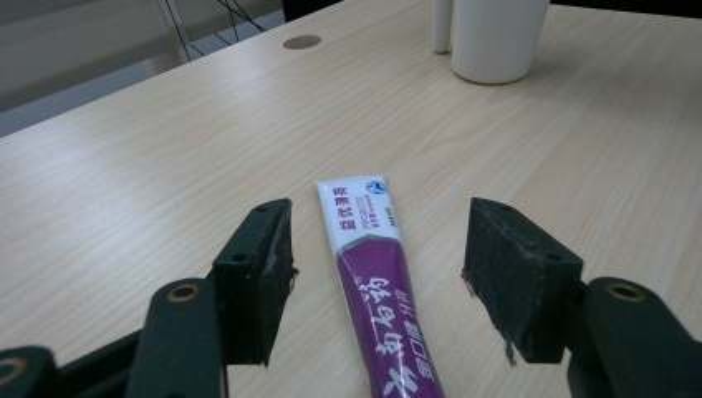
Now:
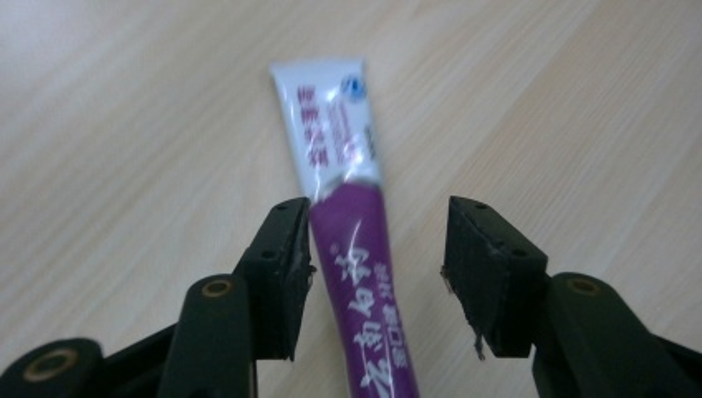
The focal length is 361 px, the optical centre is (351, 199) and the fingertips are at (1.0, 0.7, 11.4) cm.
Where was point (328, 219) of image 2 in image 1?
[352, 261]
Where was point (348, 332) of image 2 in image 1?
[370, 345]
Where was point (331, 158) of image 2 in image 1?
[358, 225]
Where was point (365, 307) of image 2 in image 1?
[386, 320]
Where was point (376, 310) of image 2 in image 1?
[397, 323]
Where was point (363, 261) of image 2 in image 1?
[383, 286]
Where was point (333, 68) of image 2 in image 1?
[360, 179]
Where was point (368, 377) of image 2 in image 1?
[391, 383]
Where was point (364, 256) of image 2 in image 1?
[385, 282]
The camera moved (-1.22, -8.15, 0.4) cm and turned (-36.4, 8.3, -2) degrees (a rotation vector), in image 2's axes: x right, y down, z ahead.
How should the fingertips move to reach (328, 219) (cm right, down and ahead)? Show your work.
In image 1: (352, 261)
Lens distortion: small
Without the rotation = (352, 261) rotated by (36.4, -8.3, 2) degrees = (297, 16)
Shift in y = 16 − 219 = -203 px
Pixels from centre = 16 − 199 = -183 px
Depth = (focal length × move down − pixels from centre × move ahead) ÷ shift = (361 × (-8.15) − (-183) × 0.4) ÷ (-203) = (-2942.15 − (-73.2)) ÷ (-203) = -2868.95 ÷ (-203) = 14.1 cm
Right of the camera = (x − centre x) × depth ÷ focal length = (328 − 351) × 14.1 ÷ 361 = -0.9 cm
Down from the camera = (y − centre y) × depth ÷ focal length = (219 − 199) × 14.1 ÷ 361 = 0.8 cm
From the fingertips = (right, down, depth) − fingertips = (-0.9, 0.8, 14.1) − (1.0, 0.7, 11.4) = (-1.9, 0.1, 2.7) cm
Is that point where the fingertips would close? no
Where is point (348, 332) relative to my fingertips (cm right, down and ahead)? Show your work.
In image 1: (370, 345)
Lens distortion: small
Without the rotation = (370, 345) rotated by (36.4, -8.3, 2) degrees = (315, 106)
Shift in y = 106 − 332 = -226 px
Pixels from centre = 106 − 199 = -93 px
Depth = (focal length × move down − pixels from centre × move ahead) ÷ shift = (361 × (-8.15) − (-93) × 0.4) ÷ (-226) = (-2942.15 − (-37.2)) ÷ (-226) = -2904.95 ÷ (-226) = 12.9 cm
Right of the camera = (x − centre x) × depth ÷ focal length = (348 − 351) × 12.9 ÷ 361 = -0.1 cm
Down from the camera = (y − centre y) × depth ÷ focal length = (332 − 199) × 12.9 ÷ 361 = 4.8 cm
From the fingertips = (right, down, depth) − fingertips = (-0.1, 4.8, 12.9) − (1.0, 0.7, 11.4) = (-1.1, 4.1, 1.5) cm
Is that point where the fingertips would close? no
